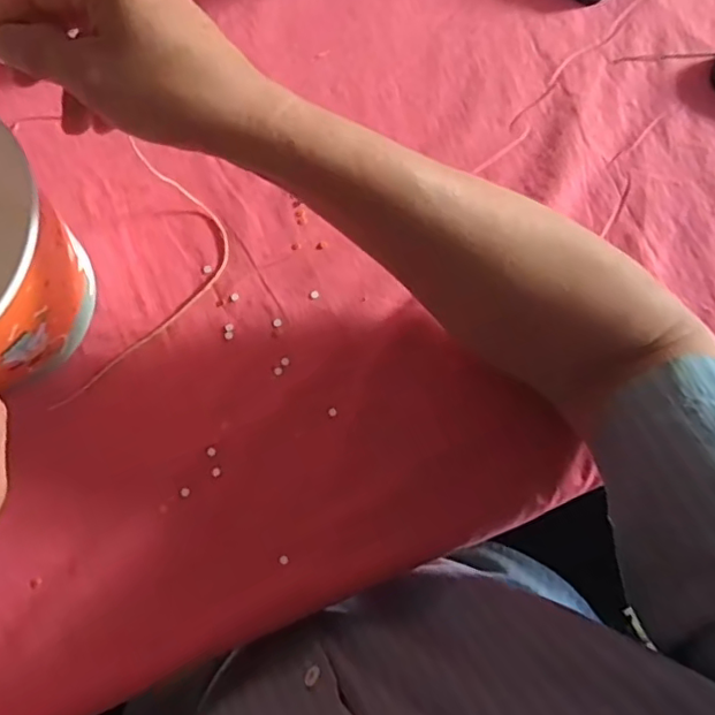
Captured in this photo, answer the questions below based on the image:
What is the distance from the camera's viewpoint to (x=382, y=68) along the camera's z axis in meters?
0.474

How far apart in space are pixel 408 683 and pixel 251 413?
175 mm

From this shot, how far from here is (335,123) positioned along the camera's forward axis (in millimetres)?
299

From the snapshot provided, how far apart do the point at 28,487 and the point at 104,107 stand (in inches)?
9.75

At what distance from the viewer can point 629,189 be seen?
465 mm

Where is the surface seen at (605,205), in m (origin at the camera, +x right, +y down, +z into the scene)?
(0.176, -0.111, 0.463)

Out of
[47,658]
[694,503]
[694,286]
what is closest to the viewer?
[694,503]

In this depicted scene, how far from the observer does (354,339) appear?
0.432m

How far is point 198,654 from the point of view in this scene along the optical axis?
1.350 feet

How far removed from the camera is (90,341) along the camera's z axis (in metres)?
0.427

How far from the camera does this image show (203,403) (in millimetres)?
424

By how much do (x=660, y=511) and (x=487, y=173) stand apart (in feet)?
0.860

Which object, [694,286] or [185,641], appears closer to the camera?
[185,641]

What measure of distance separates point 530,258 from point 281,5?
1.049 feet

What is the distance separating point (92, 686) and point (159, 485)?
0.392 feet

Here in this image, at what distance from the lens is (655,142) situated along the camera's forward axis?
1.550 feet

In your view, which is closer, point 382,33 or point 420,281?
point 420,281

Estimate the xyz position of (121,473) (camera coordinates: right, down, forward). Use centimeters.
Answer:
(-15.1, 7.1, 41.0)

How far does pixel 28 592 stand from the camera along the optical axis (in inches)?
15.73

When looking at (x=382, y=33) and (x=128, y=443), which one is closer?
(x=128, y=443)

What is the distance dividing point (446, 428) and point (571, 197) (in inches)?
7.46

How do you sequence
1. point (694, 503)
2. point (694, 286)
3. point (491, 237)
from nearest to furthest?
point (694, 503)
point (491, 237)
point (694, 286)

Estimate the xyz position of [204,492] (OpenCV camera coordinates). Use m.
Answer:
(-0.099, 0.083, 0.415)
